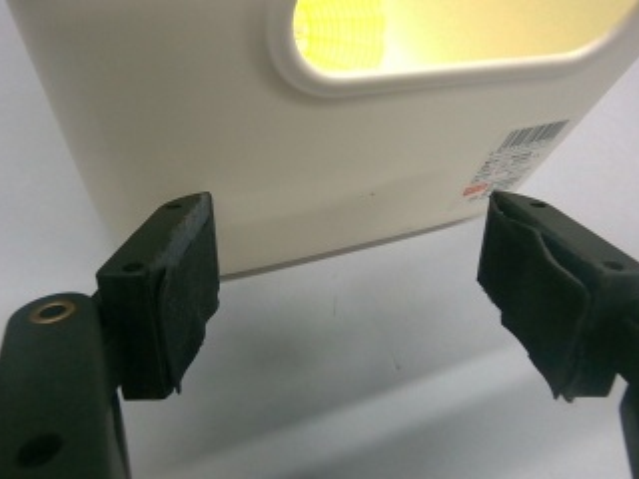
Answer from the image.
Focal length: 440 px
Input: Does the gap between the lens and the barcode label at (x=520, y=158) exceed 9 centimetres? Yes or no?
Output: Yes
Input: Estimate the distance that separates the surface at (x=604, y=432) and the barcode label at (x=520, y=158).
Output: Approx. 9.8 centimetres
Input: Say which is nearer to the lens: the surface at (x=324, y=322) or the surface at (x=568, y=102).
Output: The surface at (x=568, y=102)
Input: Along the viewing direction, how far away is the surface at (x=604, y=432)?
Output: Approx. 14.7 centimetres
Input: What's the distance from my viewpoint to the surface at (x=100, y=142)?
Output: Approx. 8.8 centimetres
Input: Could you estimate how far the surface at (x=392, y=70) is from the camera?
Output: Approx. 8.8 centimetres
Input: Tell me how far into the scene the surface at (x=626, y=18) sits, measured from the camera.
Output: Approx. 10.3 centimetres
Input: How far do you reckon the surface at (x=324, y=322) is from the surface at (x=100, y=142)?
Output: Approx. 9.2 centimetres
